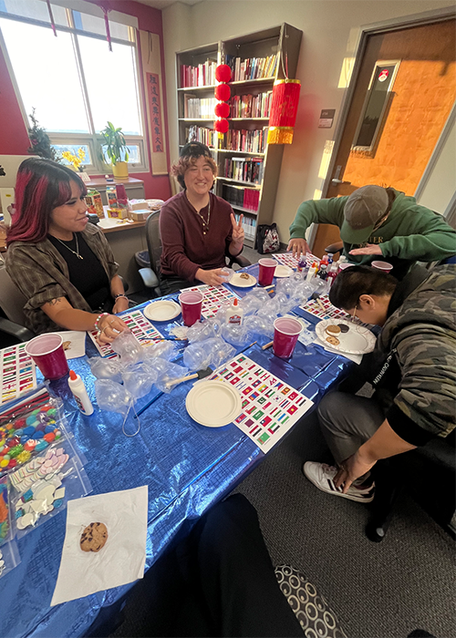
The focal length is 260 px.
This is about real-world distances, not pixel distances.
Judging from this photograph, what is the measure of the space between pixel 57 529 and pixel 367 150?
3783mm

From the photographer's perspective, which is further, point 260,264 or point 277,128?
point 277,128

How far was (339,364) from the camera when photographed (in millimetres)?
1091

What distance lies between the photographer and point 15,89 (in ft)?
11.5

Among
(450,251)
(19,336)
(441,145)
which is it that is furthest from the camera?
(441,145)

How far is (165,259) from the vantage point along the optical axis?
1831mm

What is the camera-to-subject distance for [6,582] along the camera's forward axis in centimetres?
52

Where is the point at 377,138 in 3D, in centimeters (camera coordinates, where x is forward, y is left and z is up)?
(280, -158, 191)

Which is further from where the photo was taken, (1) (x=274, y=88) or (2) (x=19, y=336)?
(1) (x=274, y=88)

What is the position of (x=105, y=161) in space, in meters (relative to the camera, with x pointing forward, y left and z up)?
(4.46, 2.07, 2.66)

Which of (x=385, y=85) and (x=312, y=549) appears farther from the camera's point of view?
(x=385, y=85)

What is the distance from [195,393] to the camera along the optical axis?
0.90 metres

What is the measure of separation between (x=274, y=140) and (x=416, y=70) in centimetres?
137

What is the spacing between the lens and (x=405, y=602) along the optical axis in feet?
3.54

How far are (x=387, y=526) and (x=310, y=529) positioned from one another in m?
0.36

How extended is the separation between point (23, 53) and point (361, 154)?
14.8ft

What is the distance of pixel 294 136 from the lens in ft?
11.1

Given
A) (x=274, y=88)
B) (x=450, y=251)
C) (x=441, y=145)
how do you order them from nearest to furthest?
(x=450, y=251)
(x=441, y=145)
(x=274, y=88)

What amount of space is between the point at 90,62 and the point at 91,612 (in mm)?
5889

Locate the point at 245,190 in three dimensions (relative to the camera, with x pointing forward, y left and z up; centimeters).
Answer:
(397, -27, 194)

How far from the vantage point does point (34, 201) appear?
47.6 inches

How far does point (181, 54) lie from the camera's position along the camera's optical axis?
4.00m

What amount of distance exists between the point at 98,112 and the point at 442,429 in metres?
5.74
